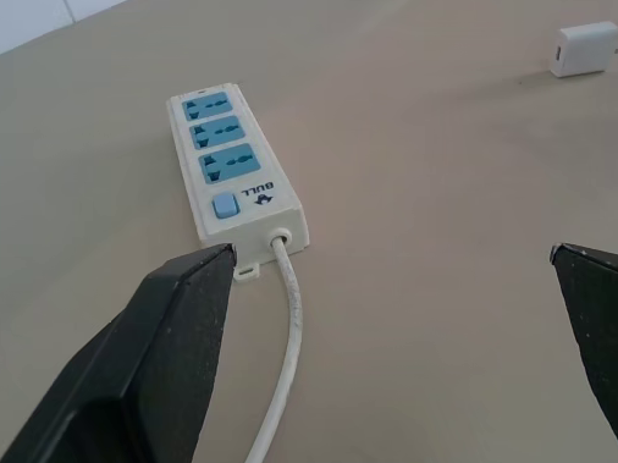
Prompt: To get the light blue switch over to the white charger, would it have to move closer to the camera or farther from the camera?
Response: farther

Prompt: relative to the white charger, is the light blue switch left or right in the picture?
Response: left

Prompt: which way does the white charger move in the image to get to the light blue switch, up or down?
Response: down

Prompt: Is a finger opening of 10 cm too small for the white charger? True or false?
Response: False

